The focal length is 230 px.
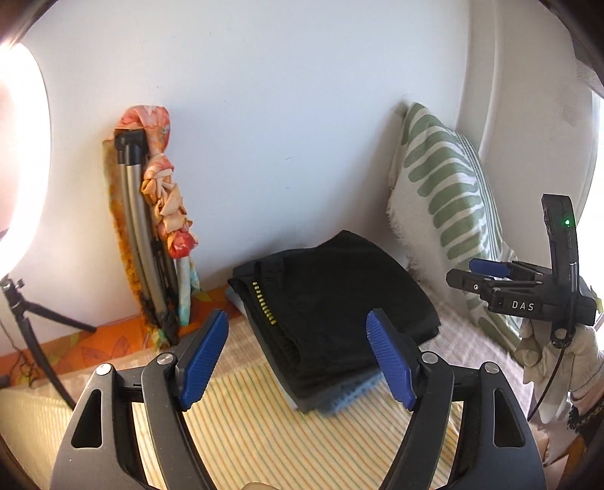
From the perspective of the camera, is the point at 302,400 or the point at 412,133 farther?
the point at 412,133

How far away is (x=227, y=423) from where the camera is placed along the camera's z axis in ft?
0.705

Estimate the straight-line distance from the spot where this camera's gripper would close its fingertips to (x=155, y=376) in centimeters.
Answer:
8.7

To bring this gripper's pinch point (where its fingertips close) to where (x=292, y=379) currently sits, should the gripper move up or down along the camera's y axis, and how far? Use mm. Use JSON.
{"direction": "down", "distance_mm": 108}

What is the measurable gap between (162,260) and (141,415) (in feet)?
0.682

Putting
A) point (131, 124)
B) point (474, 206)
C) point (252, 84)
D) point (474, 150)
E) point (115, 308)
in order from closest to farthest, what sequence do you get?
point (131, 124) < point (252, 84) < point (115, 308) < point (474, 206) < point (474, 150)

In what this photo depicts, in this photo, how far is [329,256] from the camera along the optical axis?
0.378m

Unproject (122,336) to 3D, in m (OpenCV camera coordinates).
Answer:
(-0.283, 0.137, 0.276)

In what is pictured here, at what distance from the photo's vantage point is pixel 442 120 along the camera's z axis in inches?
22.99

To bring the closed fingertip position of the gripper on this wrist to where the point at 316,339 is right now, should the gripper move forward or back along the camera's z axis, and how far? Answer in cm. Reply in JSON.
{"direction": "forward", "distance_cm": 12.6}

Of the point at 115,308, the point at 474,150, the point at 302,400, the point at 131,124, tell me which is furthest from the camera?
the point at 474,150

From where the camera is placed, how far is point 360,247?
0.388 meters

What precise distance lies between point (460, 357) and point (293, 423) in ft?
1.085

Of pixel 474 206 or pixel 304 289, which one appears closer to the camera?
pixel 304 289

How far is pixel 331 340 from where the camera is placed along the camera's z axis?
0.258 meters

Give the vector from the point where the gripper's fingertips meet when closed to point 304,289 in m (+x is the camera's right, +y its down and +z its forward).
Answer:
(0.009, 0.020, 0.196)

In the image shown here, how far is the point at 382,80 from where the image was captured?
357mm

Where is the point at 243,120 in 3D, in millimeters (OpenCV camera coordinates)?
(-71, -171, 266)

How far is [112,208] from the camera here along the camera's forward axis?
210mm

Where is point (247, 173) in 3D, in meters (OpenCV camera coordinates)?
(-0.073, -0.112, 0.316)

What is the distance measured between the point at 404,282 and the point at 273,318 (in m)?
0.201

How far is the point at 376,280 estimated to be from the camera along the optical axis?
13.15 inches

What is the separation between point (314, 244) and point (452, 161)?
376mm

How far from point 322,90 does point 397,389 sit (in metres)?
0.389

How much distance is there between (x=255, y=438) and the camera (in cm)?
20.5

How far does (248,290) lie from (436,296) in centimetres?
42.2

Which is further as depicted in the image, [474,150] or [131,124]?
[474,150]
